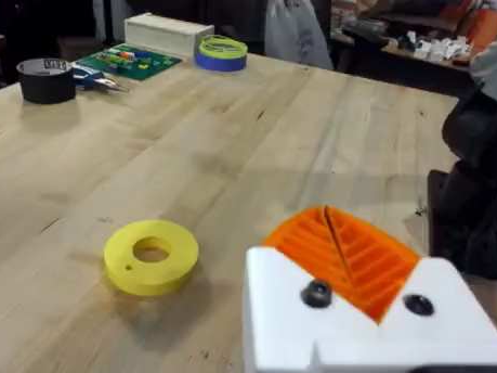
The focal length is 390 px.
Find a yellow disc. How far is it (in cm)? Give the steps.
Position in the image: (141, 278)
Opposite edges: (104, 258), (196, 258)
Span in the image = 196 - 104 = 92 px
Actual span ~ 8.4 cm
Distance from the camera = focal length * actual span / span in the image = 390 * 8.4 / 92 = 35.6 cm
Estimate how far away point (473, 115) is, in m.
0.39
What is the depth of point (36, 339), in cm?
30.6
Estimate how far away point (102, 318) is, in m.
0.33
